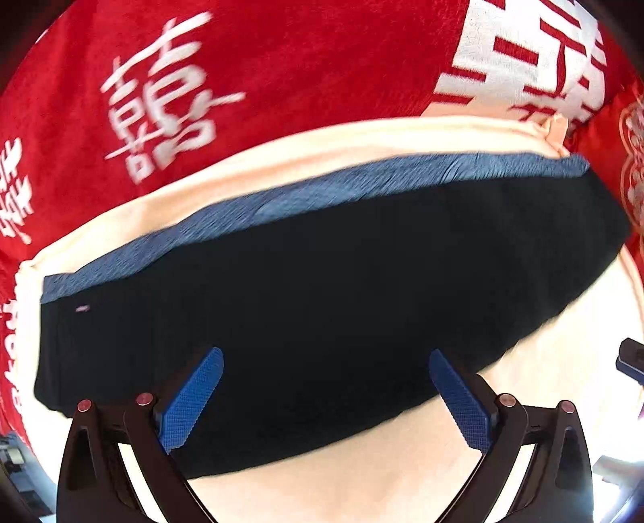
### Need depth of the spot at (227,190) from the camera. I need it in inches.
about 9.8 in

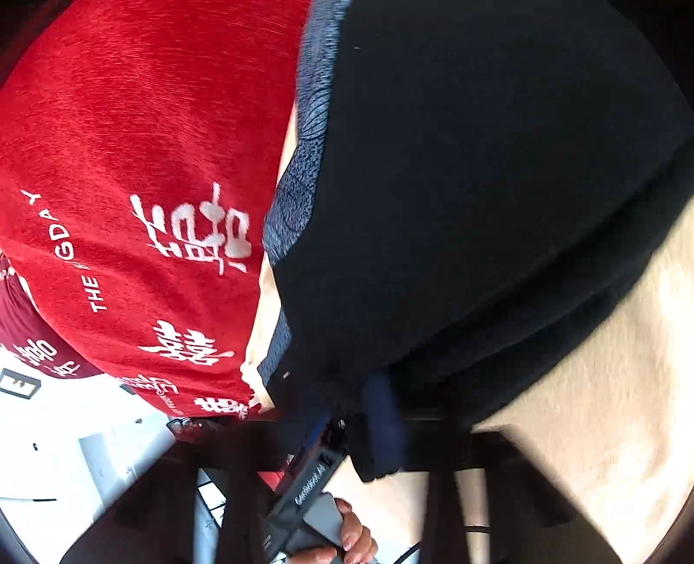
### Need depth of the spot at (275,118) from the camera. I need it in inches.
about 6.5 in

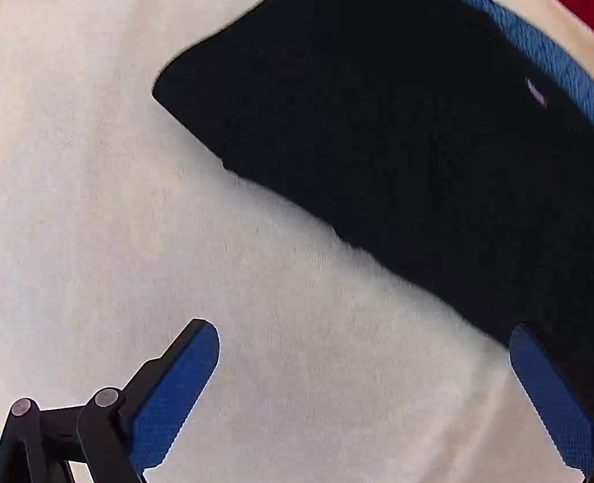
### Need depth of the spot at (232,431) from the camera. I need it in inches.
about 7.0 in

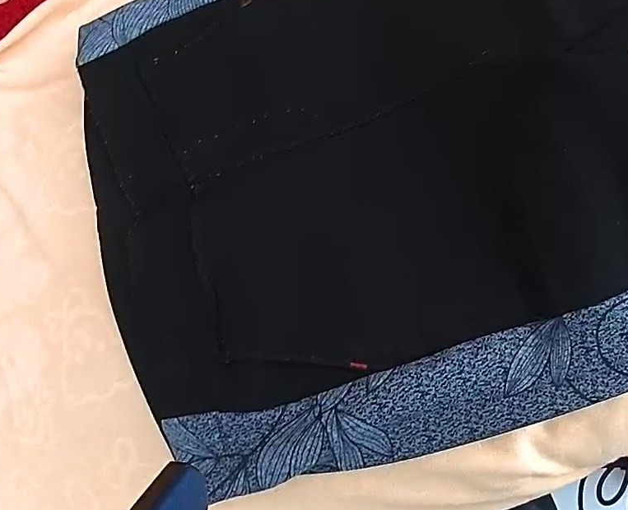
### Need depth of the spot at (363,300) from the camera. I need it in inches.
about 11.2 in

